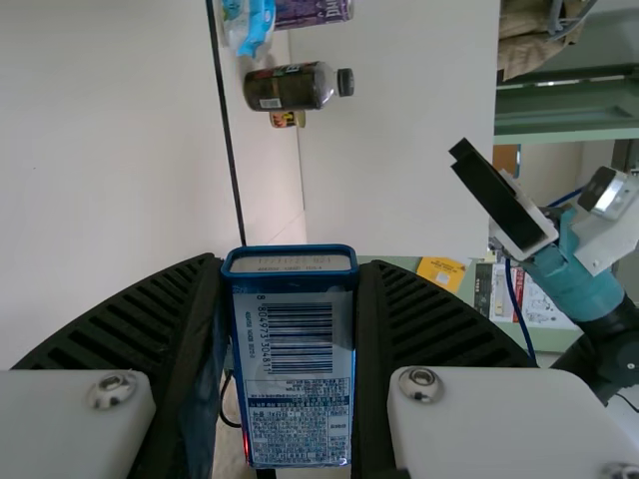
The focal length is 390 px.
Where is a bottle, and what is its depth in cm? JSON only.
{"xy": [303, 85], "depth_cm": 57.0}
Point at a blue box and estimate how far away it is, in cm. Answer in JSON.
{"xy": [292, 291], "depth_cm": 11.3}
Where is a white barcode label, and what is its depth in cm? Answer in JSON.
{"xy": [270, 104], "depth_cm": 60.3}
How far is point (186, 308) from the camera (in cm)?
9.6
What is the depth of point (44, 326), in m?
0.298
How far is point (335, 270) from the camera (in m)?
0.113
